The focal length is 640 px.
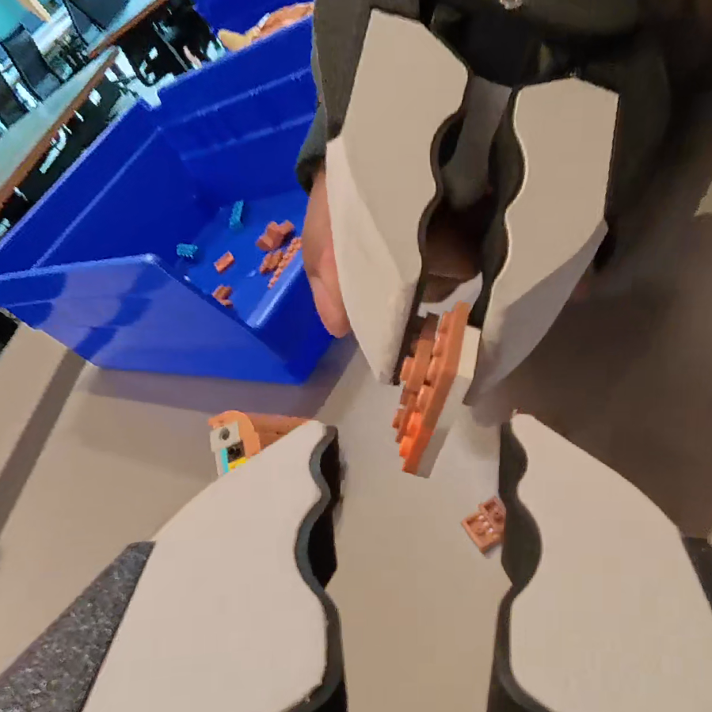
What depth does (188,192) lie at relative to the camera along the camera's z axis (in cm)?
61.3

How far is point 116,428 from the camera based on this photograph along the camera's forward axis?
1.516ft

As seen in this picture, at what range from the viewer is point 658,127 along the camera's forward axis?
17.3 centimetres

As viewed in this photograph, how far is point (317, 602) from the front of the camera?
0.262 feet

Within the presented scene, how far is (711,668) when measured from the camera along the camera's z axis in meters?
0.064

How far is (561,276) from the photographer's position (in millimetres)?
149

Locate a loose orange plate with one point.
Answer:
[485,523]

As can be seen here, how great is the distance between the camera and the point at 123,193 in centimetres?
57.3

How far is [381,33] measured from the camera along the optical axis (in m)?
0.174

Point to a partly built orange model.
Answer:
(238, 436)

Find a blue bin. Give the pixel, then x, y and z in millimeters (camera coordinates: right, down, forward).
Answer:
[156,305], at (-100, -21, 353)

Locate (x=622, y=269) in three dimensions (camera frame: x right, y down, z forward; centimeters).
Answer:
(11.9, -3.6, 28.0)
